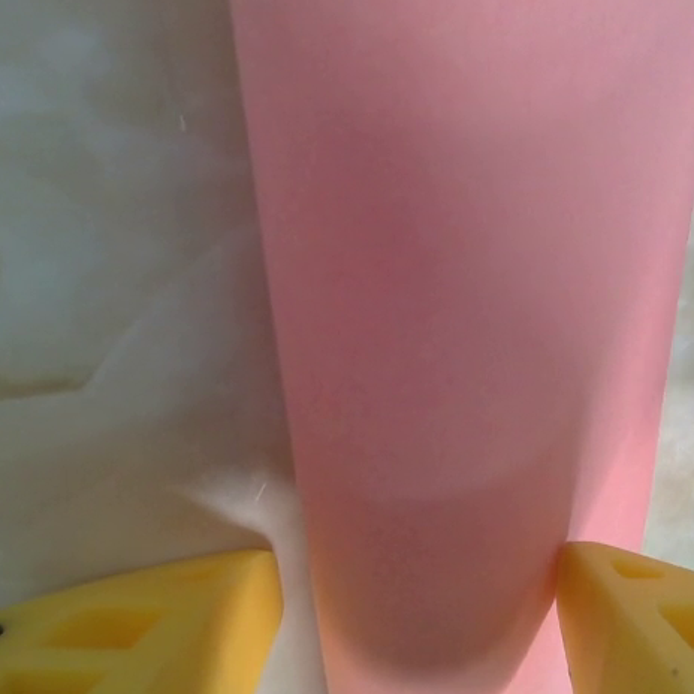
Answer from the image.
gripper-frame offset to the paper near 476,287: 0.9cm right; 4.4cm up; 0.7cm forward
